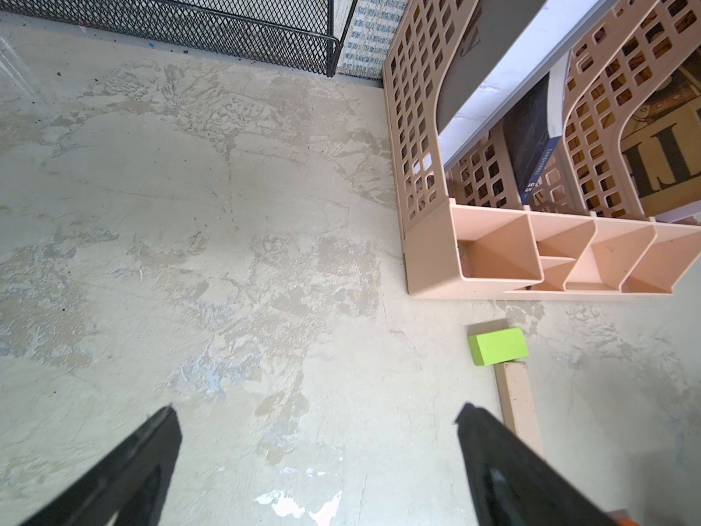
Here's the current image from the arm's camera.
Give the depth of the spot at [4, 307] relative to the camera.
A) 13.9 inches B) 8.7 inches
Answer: B
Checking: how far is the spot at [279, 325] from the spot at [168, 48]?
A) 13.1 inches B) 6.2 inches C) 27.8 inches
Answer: A
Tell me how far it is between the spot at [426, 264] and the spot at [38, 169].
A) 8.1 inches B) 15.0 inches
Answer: B
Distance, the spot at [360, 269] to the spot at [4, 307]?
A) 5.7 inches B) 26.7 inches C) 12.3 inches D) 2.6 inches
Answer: C
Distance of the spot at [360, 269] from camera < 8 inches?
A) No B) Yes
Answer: A
